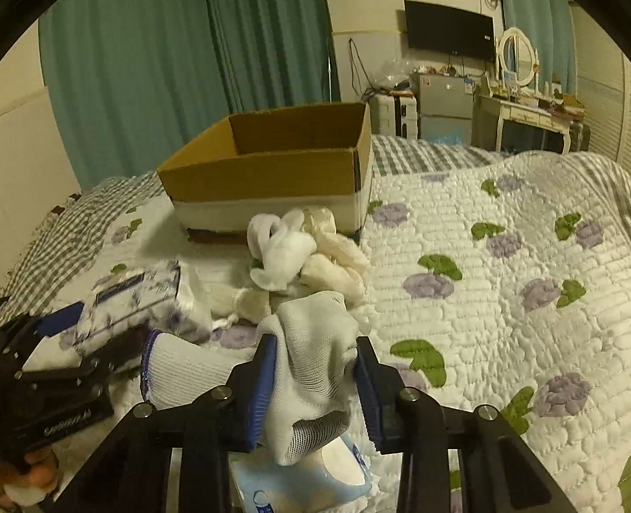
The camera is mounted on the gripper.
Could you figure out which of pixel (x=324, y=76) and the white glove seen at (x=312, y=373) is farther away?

Pixel (x=324, y=76).

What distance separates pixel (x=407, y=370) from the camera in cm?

Estimated at 17.2 cm.

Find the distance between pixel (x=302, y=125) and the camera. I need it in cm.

Its depth is about 35.9 cm.

